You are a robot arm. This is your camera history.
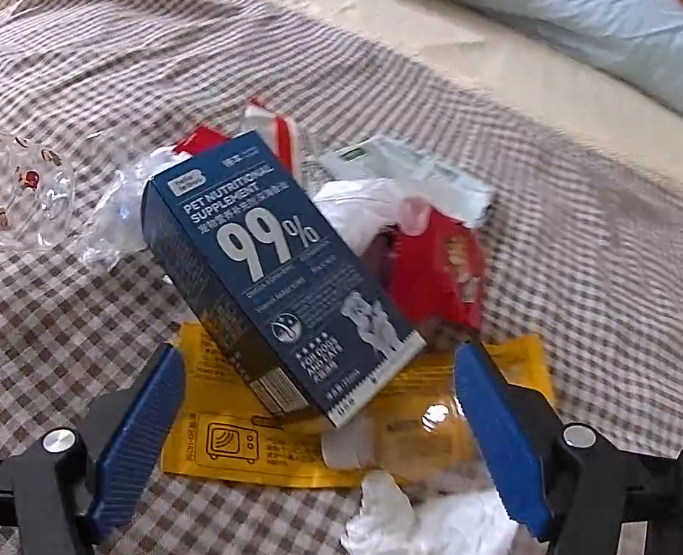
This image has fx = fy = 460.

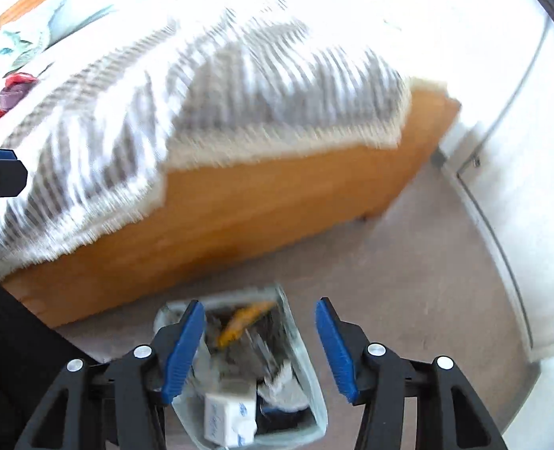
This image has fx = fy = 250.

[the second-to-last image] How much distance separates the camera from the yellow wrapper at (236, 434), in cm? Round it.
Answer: approximately 22 cm
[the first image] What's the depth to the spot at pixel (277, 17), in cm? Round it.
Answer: approximately 60 cm
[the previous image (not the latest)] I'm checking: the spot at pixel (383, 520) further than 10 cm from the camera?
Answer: yes
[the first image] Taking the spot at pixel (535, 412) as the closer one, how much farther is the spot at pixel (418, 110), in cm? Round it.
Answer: approximately 41 cm
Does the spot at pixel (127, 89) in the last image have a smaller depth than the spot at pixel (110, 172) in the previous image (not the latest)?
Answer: yes
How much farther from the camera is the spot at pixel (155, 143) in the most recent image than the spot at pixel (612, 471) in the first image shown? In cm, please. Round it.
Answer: 10 cm
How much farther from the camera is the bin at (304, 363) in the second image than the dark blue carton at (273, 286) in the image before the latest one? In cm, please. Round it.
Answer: 12 cm
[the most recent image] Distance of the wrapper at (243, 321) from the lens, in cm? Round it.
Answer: approximately 32 cm
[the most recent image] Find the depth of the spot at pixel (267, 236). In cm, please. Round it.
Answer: approximately 46 cm
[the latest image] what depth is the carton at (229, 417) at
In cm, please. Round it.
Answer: approximately 23 cm
